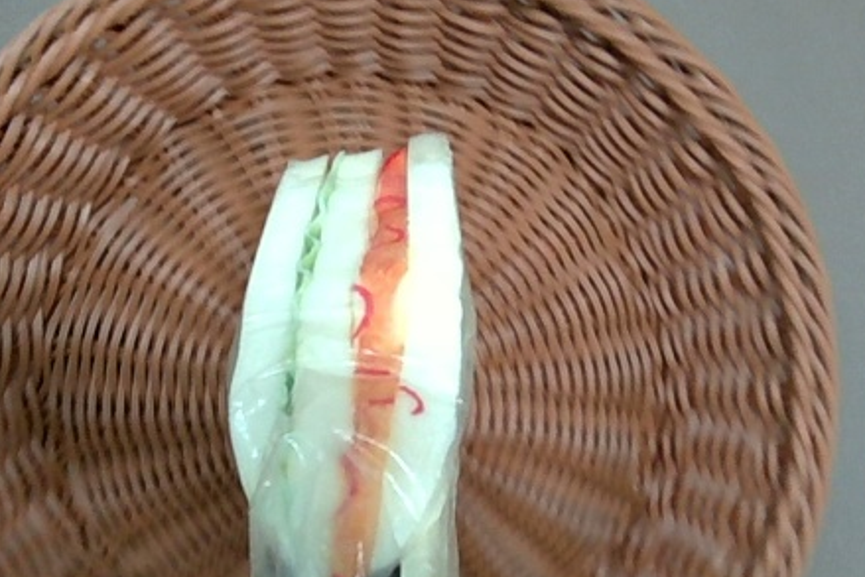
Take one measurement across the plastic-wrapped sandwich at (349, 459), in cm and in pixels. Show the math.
Actual size ≈ 4.2 cm
Opposite edges: (237, 459), (456, 459)
Apparent size = 456 - 237 = 219 px
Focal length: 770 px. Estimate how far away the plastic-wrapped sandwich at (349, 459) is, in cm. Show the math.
Distance from the camera = focal length × actual size / apparent size = 770 × 4.2 / 219 = 14.8 cm
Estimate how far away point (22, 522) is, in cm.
25.0
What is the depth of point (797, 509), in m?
0.237
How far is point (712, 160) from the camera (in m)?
0.234
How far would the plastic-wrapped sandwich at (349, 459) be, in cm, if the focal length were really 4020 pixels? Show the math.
Distance from the camera = focal length × actual size / apparent size = 4020 × 4.2 / 219 = 77.1 cm
